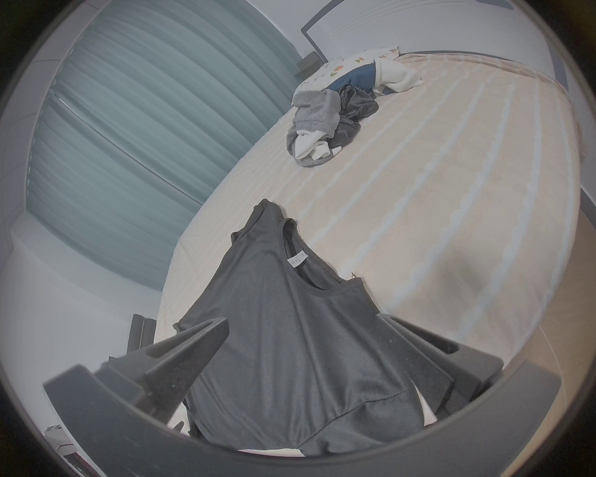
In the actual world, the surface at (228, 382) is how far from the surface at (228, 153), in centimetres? The direct distance between the surface at (228, 382) and the surface at (228, 153) works out to 161.3 centimetres.
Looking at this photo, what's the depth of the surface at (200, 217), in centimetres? From the lens, the surface at (200, 217) is about 102.9 centimetres away.
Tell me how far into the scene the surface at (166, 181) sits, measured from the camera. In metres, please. The z-distance from the camera to the surface at (166, 181) is 1.233 metres.
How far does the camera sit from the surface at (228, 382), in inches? The distance from the camera to the surface at (228, 382) is 9.1 inches.
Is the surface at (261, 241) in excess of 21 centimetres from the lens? Yes
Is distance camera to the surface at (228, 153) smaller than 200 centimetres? Yes
